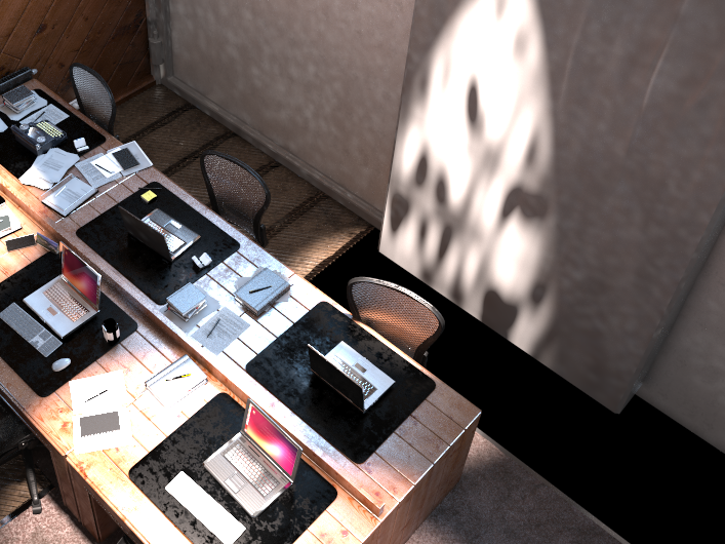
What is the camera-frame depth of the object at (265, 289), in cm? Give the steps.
Edge pixels: (244, 308), (281, 274)
Real size across the view ≈ 29.9 cm
Size in the image = √((281 − 244)² + (308 − 274)²) = 50 px
Focal length ≈ 910 px
Distance = focal length × real size / size in the image = 910 × 29.9 / 50 = 544.2 cm
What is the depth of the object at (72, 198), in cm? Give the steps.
Edge pixels: (41, 200), (96, 188)
Real size across the view ≈ 37.3 cm
Size in the image = √((96 − 41)² + (200 − 188)²) = 56 px
Distance = focal length × real size / size in the image = 910 × 37.3 / 56 = 606.1 cm
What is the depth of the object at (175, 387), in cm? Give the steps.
Edge pixels: (157, 400), (195, 363)
Real size across the view ≈ 28.9 cm
Size in the image = √((195 − 157)² + (400 − 363)²) = 53 px
Distance = focal length × real size / size in the image = 910 × 28.9 / 53 = 496.2 cm
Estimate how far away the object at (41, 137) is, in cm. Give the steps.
Edge pixels: (16, 140), (65, 133)
Real size across the view ≈ 34.3 cm
Size in the image = √((65 − 16)² + (140 − 133)²) = 49 px
Distance = focal length × real size / size in the image = 910 × 34.3 / 49 = 637.0 cm
